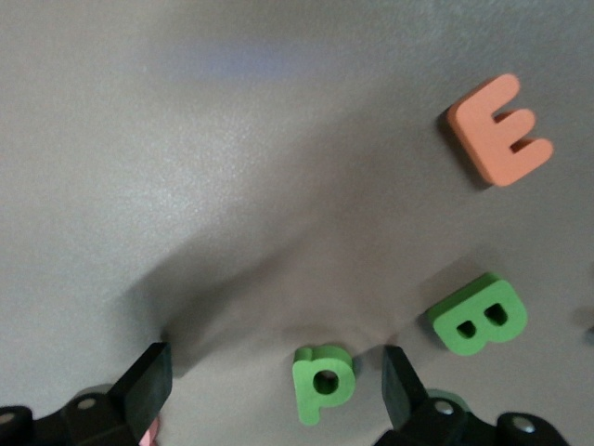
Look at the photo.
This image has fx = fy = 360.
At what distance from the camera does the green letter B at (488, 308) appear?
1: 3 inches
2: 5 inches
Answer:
2: 5 inches
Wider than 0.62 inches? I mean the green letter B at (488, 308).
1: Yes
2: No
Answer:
1: Yes
